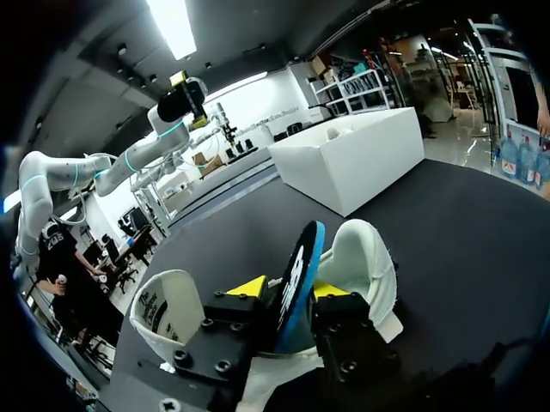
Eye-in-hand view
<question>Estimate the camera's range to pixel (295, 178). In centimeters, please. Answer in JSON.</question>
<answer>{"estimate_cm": 49.1}</answer>
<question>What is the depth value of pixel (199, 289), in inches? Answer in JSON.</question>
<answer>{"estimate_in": 12.6}</answer>
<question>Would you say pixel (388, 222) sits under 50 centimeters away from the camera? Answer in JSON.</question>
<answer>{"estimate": true}</answer>
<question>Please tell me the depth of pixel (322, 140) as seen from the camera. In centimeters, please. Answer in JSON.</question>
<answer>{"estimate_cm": 63.6}</answer>
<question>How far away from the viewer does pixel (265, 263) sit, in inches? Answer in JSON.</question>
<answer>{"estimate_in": 12.4}</answer>
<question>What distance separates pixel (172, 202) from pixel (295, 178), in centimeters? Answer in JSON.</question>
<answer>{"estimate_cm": 451.5}</answer>
